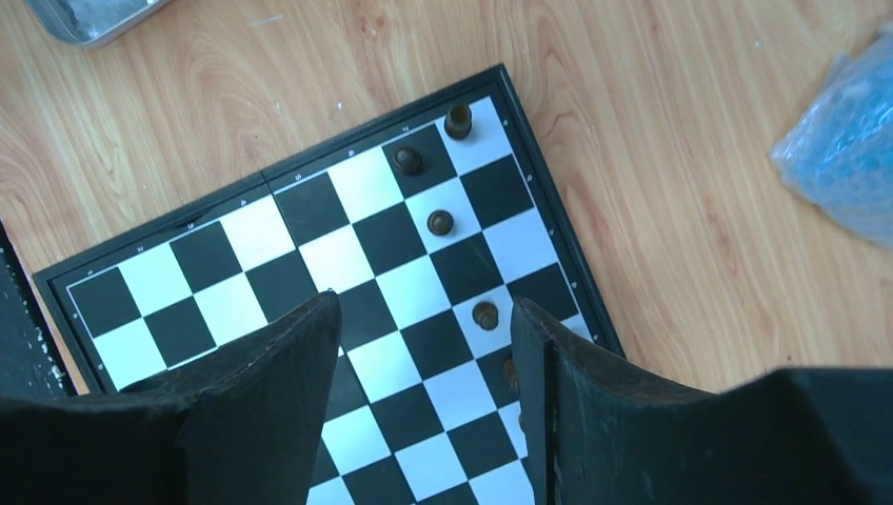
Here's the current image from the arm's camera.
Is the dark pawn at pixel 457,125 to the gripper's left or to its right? Looks like right.
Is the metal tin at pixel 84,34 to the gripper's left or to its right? Looks like left.
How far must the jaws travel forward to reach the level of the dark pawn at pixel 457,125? It's 12.9 cm.
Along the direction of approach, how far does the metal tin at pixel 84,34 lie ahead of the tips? 20.3 cm more.
